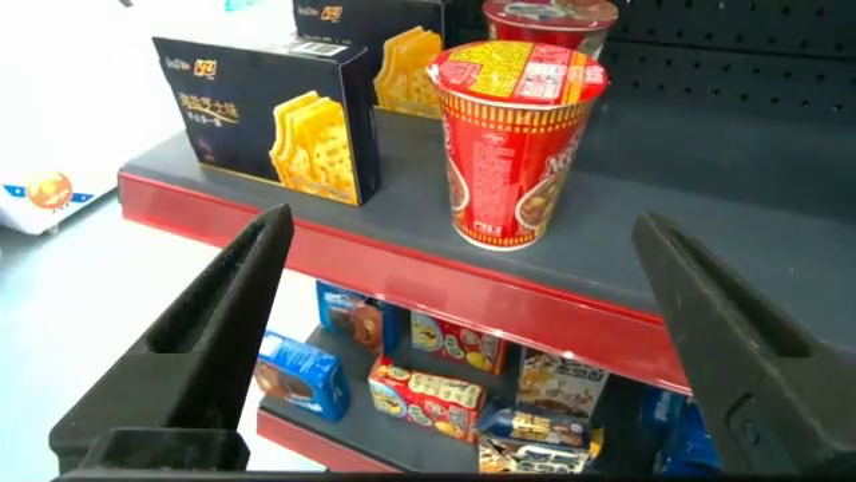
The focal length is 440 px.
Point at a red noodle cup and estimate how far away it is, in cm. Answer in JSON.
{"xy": [518, 87], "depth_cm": 22.1}
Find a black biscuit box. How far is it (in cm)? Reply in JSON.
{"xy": [274, 99], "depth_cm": 28.7}
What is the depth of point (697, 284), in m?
0.10
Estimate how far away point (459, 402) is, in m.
0.54
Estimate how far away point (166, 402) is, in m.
0.07
